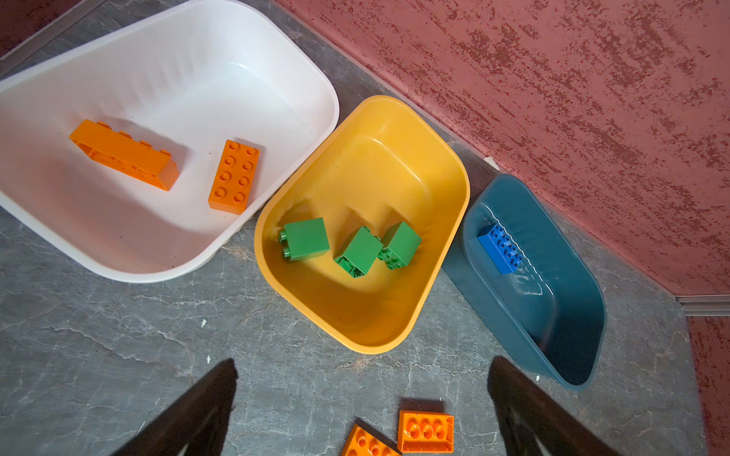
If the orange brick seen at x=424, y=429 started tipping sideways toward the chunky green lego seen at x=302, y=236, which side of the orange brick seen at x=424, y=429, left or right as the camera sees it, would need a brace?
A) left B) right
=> A) left
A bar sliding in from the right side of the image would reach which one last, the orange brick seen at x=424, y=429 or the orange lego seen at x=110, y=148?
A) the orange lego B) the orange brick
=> A) the orange lego
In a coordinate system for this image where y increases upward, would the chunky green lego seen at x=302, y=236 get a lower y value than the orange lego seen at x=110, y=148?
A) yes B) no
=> A) yes
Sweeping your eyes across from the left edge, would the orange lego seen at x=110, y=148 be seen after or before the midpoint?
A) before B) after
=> A) before
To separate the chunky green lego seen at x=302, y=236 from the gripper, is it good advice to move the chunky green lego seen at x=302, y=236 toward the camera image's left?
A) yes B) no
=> A) yes
